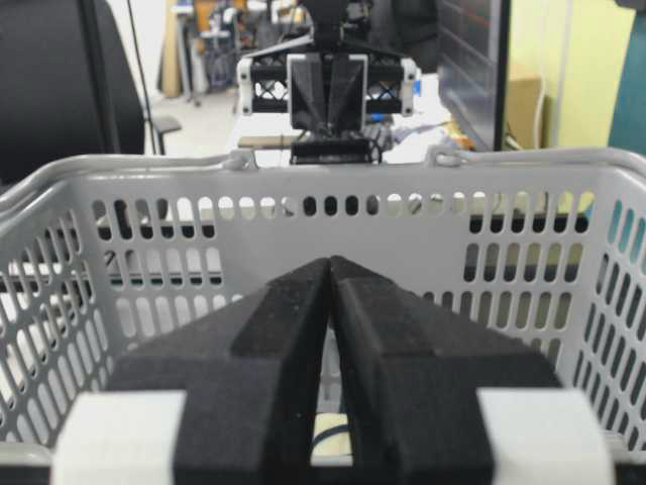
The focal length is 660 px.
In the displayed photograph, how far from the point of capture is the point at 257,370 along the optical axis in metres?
0.084

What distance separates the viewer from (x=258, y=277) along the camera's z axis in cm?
45.3

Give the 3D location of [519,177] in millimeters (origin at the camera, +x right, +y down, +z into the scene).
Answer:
(128, -48, 419)

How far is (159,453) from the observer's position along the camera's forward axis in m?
0.070

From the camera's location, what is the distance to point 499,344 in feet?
0.296

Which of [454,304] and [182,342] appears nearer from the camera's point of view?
[182,342]

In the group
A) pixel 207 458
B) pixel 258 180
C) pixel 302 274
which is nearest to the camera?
pixel 207 458

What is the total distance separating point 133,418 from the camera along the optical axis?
7.6 cm

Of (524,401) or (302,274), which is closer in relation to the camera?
(524,401)

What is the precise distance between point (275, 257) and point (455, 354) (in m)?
0.363

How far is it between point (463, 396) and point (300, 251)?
0.367m

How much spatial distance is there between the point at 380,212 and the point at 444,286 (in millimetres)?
73

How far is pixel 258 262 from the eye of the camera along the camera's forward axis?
0.448m

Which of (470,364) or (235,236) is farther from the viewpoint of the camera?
(235,236)

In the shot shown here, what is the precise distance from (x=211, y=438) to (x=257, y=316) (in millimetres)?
32

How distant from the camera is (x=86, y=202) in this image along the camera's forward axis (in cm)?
42.3

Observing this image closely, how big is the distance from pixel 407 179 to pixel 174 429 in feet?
1.183

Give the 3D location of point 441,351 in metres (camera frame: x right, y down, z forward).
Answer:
(0.016, 0.013, 0.088)

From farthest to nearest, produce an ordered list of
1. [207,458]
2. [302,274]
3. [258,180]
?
[258,180] → [302,274] → [207,458]

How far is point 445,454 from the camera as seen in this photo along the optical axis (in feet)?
0.239

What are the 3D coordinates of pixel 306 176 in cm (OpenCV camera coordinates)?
(-0.8, -4.8, 41.6)

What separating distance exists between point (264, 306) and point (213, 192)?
1.039 ft

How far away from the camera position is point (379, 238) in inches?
17.38
